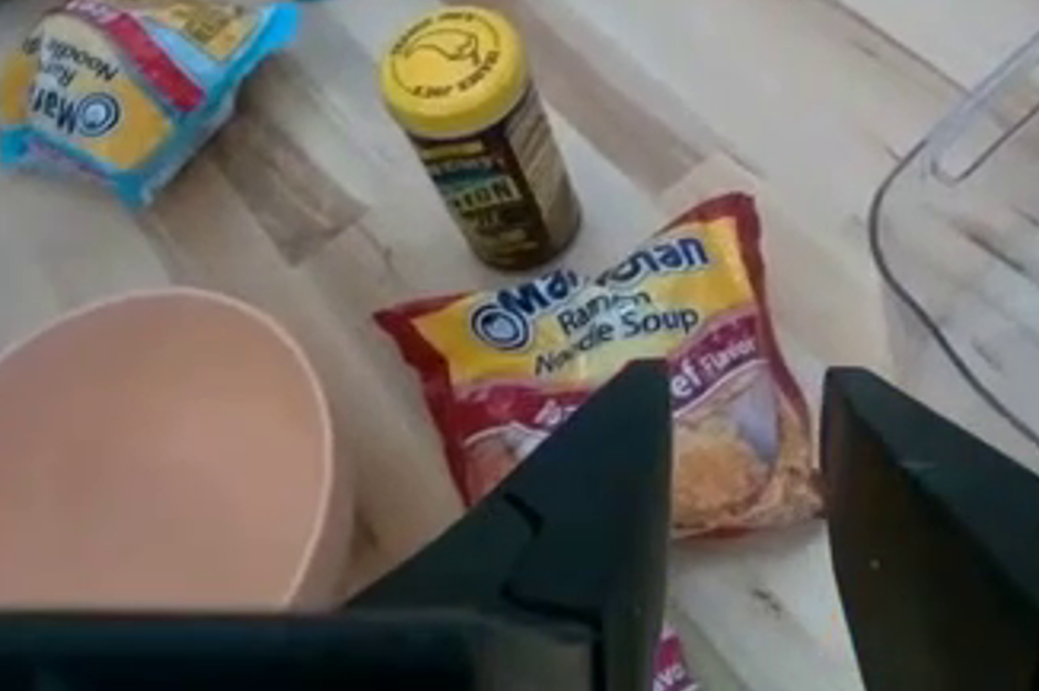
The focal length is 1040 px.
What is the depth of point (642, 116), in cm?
45.7
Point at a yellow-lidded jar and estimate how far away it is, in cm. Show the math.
Pixel: (476, 132)
Opposite edges: (422, 159), (546, 117)
Span in pixels = sqrt((546 - 422)^2 + (159 - 117)^2) = 131 px
True span: about 4.5 cm
Depth = focal length * true span / span in pixels = 1040 * 4.5 / 131 = 35.7 cm
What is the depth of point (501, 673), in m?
0.037
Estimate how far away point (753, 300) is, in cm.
36.0
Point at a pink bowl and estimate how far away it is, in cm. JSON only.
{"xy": [113, 447], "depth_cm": 37.5}
